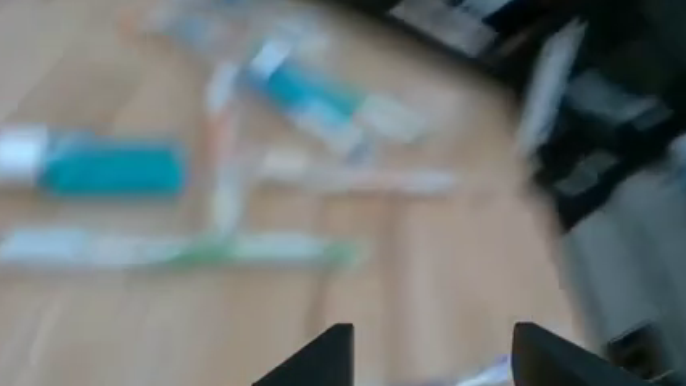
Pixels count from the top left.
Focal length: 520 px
Q: Would moving the gripper 6.4 centimeters in its pointing direction leave it still before the white cap at column 18, row 147?
A: Yes.
Q: Identify whether the white cap at column 18, row 147 is left or right of the gripper in the image.
A: Left.
Q: What vertical offset, in the gripper frame, lies between the white cap at column 18, row 147 and the gripper's approach axis, in centimeters?
A: Up by 1.6 centimeters.
